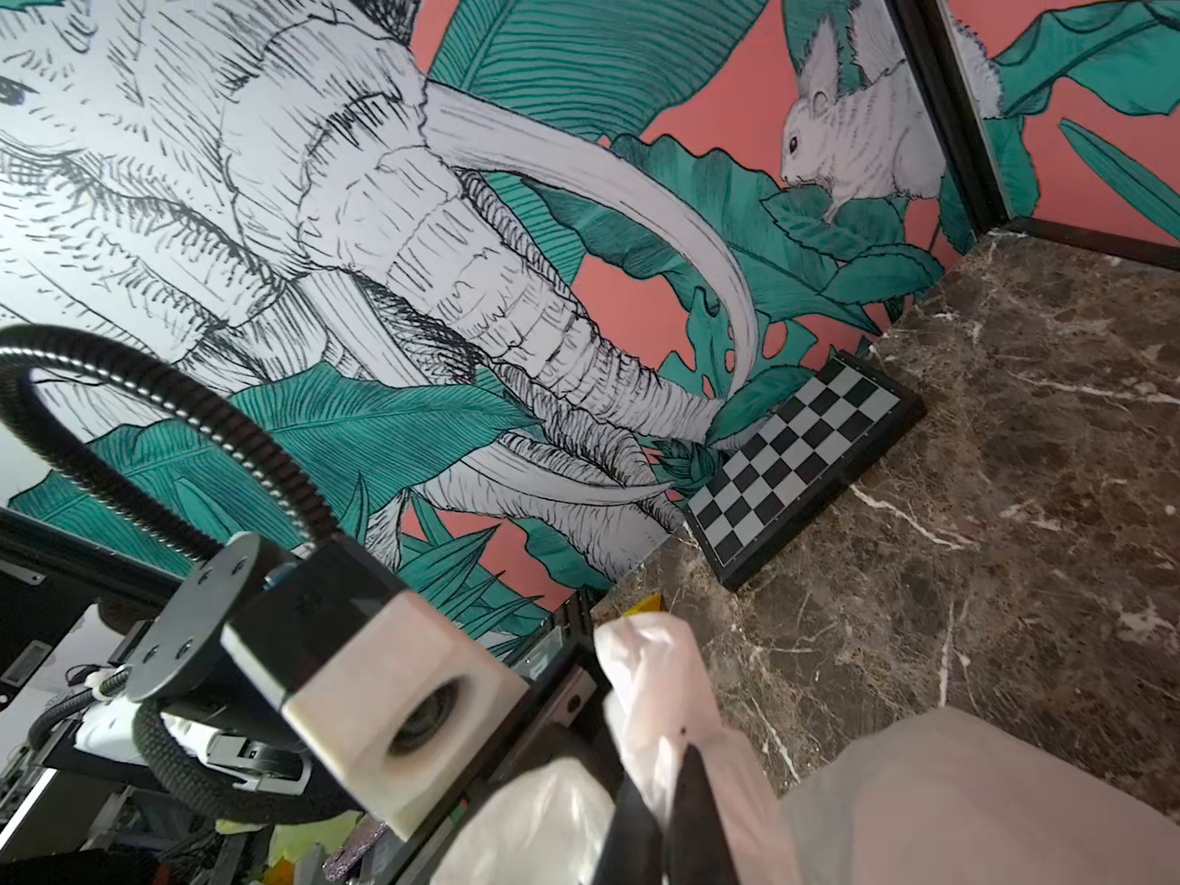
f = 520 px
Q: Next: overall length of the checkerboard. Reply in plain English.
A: It's about 274 millimeters long.
